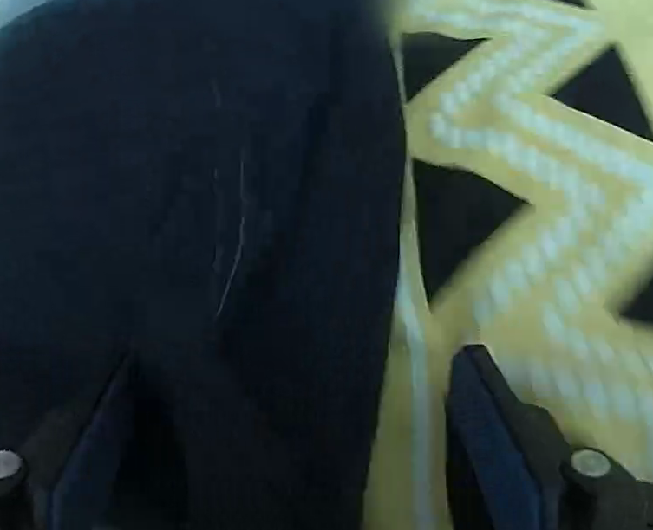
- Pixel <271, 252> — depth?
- Close to 13.1 cm.
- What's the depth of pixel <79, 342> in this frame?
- Roughly 12.7 cm.
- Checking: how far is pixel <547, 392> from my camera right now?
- That's 10.8 cm.
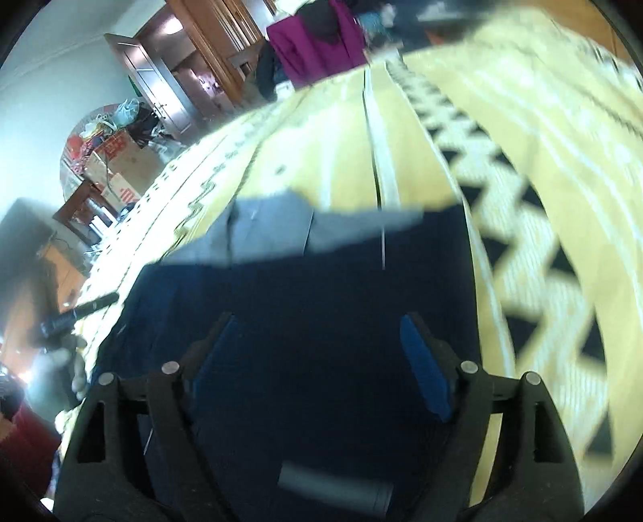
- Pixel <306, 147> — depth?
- Close to 43.9 cm.
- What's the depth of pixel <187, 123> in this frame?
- Roughly 200.9 cm.
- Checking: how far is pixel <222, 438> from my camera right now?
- That's 13.1 cm.
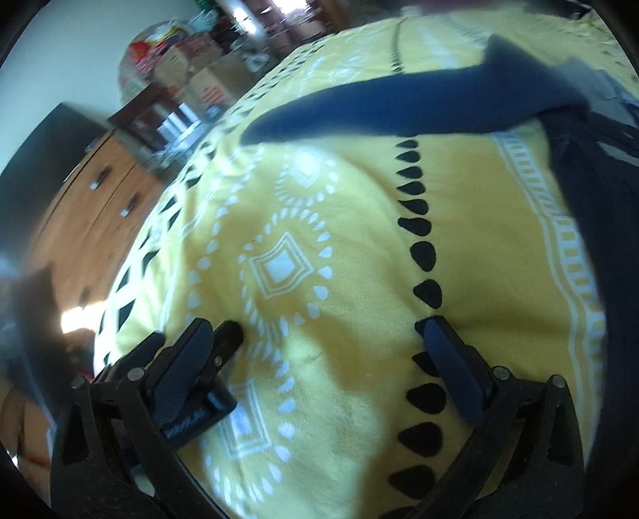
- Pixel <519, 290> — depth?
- Close to 8.2 cm.
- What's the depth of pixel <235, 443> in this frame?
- Roughly 10.0 cm.
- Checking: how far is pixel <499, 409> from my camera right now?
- That's 4.5 cm.
